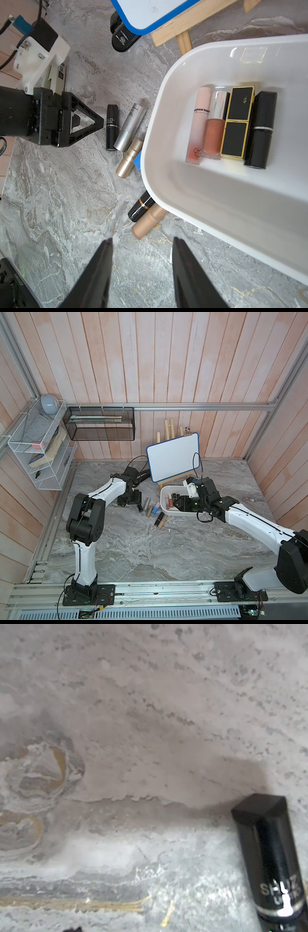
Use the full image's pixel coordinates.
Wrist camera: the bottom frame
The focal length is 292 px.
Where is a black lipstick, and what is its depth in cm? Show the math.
Location: (271, 867)
Edges: (253, 898), (304, 886)
Size in the image = sqrt((304 - 253)**2 + (898 - 886)**2) = 52 px
True size ~ 1.9 cm
Depth = focal length * true size / size in the image = 292 * 1.9 / 52 = 10.7 cm
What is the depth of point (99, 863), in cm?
11.5
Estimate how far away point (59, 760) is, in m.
0.10
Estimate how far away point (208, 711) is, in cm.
10.5
